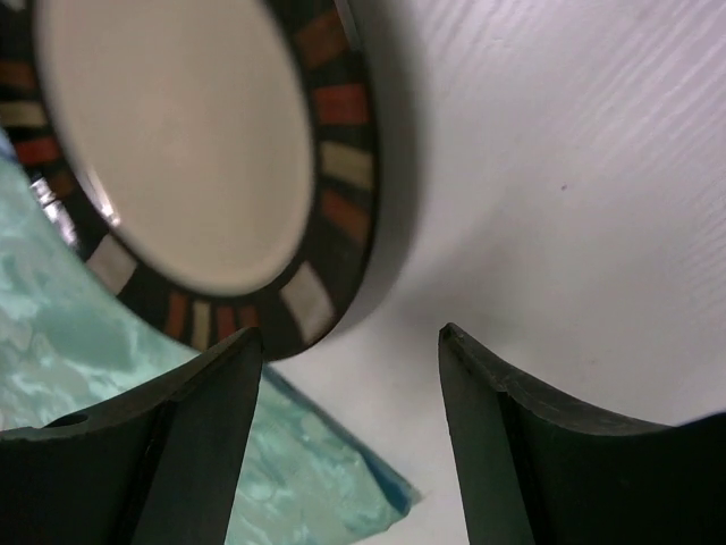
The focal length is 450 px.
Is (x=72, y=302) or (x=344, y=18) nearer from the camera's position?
(x=344, y=18)

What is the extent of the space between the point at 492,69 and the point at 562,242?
0.057m

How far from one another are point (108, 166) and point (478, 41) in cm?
19.9

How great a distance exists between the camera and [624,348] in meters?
0.148

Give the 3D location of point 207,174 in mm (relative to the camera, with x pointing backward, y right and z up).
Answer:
(-201, -71, 46)

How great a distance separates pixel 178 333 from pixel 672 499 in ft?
0.773

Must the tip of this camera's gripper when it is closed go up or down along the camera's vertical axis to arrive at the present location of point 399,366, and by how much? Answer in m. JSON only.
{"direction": "down", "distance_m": 0.021}

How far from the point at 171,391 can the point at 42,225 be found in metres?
0.275

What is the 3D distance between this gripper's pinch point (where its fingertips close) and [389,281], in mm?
39

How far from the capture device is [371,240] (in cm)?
15.3

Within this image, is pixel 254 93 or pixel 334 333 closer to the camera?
pixel 254 93

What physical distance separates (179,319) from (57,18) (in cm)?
15.0

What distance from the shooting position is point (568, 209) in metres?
0.136

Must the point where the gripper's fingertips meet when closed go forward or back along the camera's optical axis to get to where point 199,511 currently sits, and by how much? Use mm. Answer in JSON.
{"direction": "back", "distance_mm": 56}

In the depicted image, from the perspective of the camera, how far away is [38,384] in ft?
1.491

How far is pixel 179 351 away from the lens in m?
0.279

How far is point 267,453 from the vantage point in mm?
292

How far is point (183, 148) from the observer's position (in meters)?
0.201

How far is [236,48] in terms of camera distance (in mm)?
164

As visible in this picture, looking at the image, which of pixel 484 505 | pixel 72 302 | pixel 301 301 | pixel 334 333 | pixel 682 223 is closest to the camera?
pixel 484 505

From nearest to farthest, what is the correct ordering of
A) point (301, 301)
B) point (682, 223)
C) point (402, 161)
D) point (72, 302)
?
point (682, 223)
point (402, 161)
point (301, 301)
point (72, 302)

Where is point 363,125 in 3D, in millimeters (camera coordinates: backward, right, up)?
(-135, 0, 45)

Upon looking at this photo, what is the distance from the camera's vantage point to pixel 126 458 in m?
0.066

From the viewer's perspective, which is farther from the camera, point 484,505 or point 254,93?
point 254,93

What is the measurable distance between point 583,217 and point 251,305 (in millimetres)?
145

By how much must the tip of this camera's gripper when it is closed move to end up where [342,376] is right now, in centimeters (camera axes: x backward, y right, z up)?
(-7.3, -0.6, -3.0)

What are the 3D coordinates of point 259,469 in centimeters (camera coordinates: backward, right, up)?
(-31.0, -7.4, -13.4)
